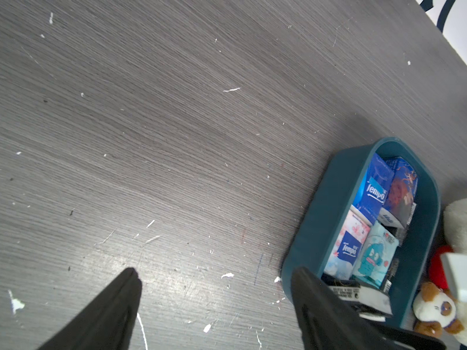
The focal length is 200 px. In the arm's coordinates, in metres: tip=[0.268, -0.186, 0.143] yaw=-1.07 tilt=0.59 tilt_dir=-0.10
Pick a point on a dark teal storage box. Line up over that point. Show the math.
Dark teal storage box: pixel (318, 231)
Going straight down, the gripper lands at: (170, 219)
Error right in the image ≈ 0.168 m
Error up in the image ≈ -0.019 m
Image right, in the arm's axes = (cos(yaw), sin(yaw)) = (cos(-1.07), sin(-1.07)) = (0.480, -0.877)
Image up, in the arm's axes = (-sin(yaw), cos(yaw)) = (0.877, 0.480)
Move = error right × image right + error up × image up = 0.168 × (0.480, -0.877) + (-0.019) × (0.877, 0.480) = (0.064, -0.156) m
New position = tip + move = (0.268, -0.186) + (0.064, -0.156) = (0.332, -0.342) m
Distance to move = √(0.064² + (-0.156)²) = 0.169 m
Lined up already (within 0.02 m)? 0.169 ≥ 0.02, so no
